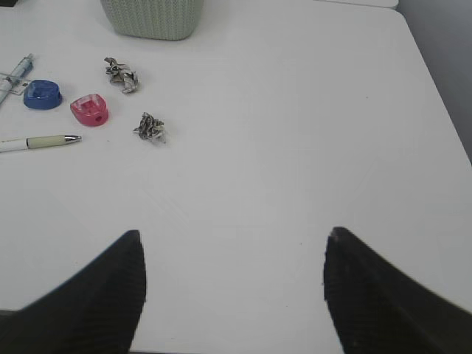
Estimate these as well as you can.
How far must I translate sideways so my jaws align with the pink sharpener? -> 6.5 inches to the left.
How far forward of the tool tip is the pink sharpener, along the tool axis? -> 12.8 inches.
